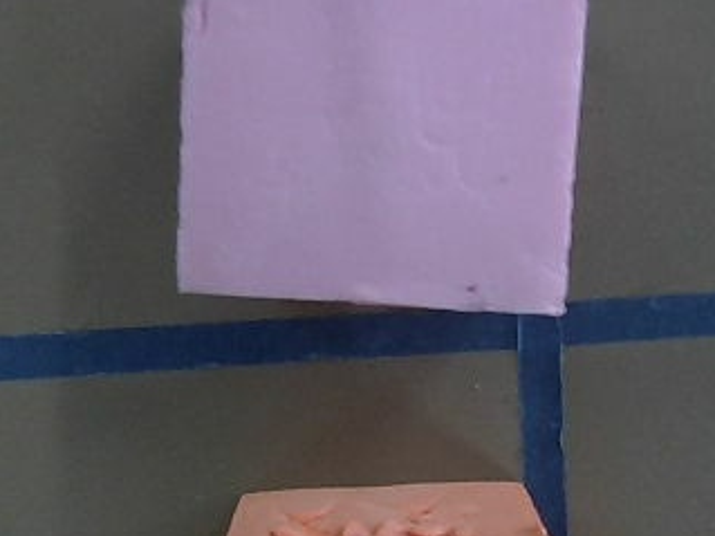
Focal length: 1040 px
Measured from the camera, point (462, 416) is 22.8 centimeters away.
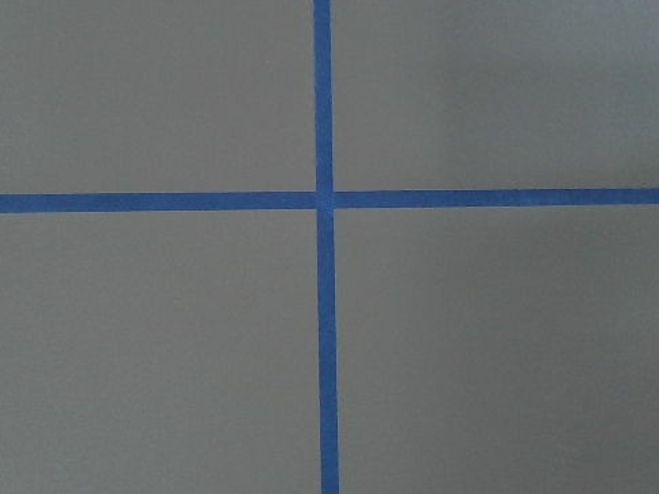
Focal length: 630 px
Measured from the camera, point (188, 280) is 33.8 centimeters away.
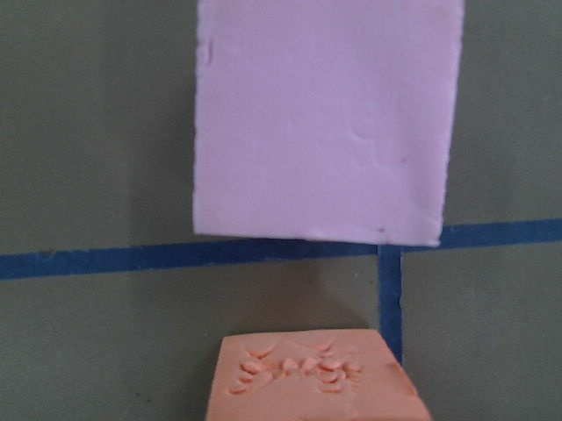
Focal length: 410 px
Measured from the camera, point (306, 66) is 9.5 centimeters away.
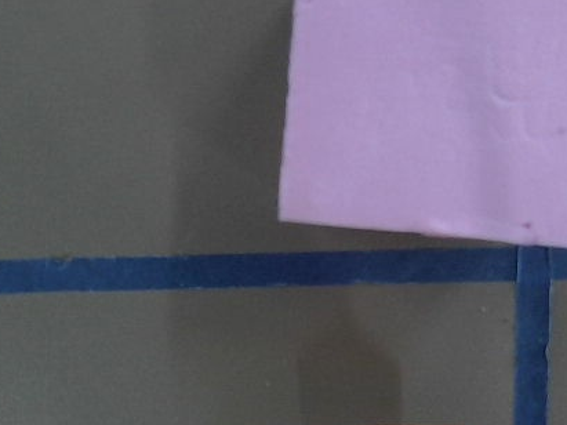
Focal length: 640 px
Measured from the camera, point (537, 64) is 11.5 centimeters away.
